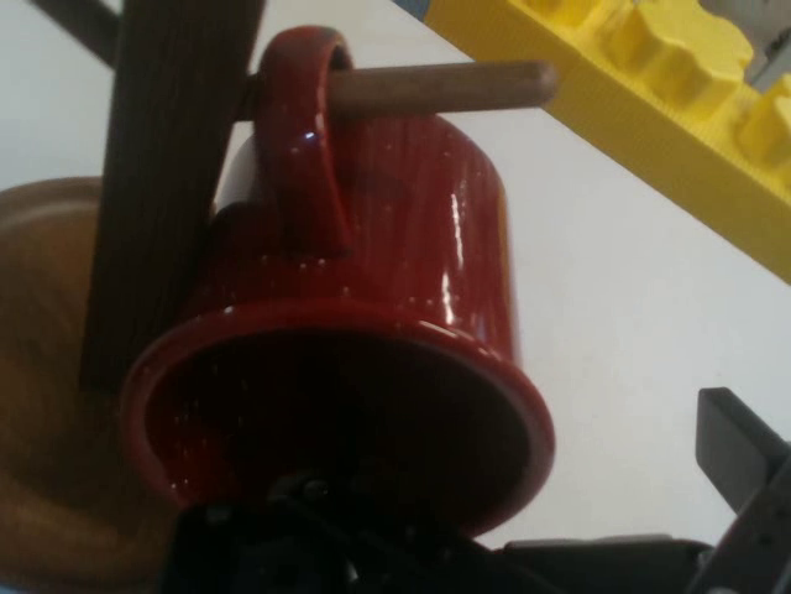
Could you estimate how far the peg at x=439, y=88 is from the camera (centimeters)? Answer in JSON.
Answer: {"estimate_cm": 14.8}
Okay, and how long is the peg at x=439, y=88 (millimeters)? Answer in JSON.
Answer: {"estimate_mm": 45}
